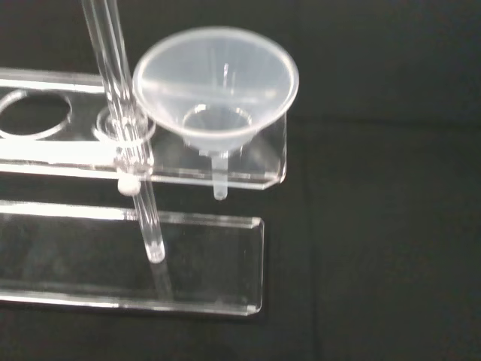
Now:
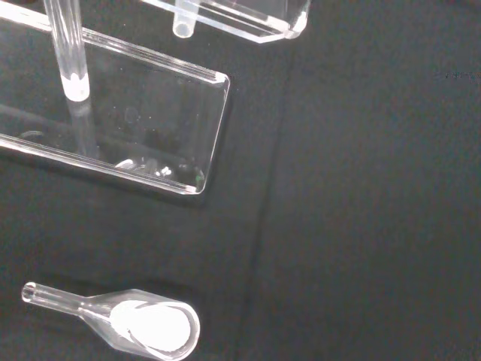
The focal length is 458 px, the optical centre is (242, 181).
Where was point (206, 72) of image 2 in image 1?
[244, 220]
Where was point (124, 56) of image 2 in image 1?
[184, 224]
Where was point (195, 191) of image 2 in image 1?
[255, 308]
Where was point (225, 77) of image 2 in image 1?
[260, 220]
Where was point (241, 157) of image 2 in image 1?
[285, 276]
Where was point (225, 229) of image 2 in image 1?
[285, 336]
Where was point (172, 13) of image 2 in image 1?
[211, 186]
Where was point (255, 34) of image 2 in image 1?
[260, 185]
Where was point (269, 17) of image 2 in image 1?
[265, 172]
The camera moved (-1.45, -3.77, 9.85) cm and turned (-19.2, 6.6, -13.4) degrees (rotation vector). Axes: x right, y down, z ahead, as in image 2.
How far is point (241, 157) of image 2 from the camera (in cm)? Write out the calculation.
Match in image 1: (285, 276)
Lens distortion: small
Without the rotation = (285, 276) rotated by (19.2, -6.6, 13.4) degrees = (227, 123)
Shift in y = 123 - 157 = -34 px
Pixels from centre = 123 - 181 = -58 px
Depth = (focal length · move down - pixels from centre · move ahead) / shift = (458 · (-3.77) - (-58) · 9.85) / (-34) = (-1726.66 - (-571.3)) / (-34) = -1155.36 / (-34) = 34.0 cm
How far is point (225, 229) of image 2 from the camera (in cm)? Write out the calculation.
Match in image 1: (285, 336)
Lens distortion: small
Without the rotation = (285, 336) rotated by (19.2, -6.6, 13.4) degrees = (214, 177)
Shift in y = 177 - 229 = -52 px
Pixels from centre = 177 - 181 = -4 px
Depth = (focal length · move down - pixels from centre · move ahead) / shift = (458 · (-3.77) - (-4) · 9.85) / (-52) = (-1726.66 - (-39.4)) / (-52) = -1687.26 / (-52) = 32.4 cm
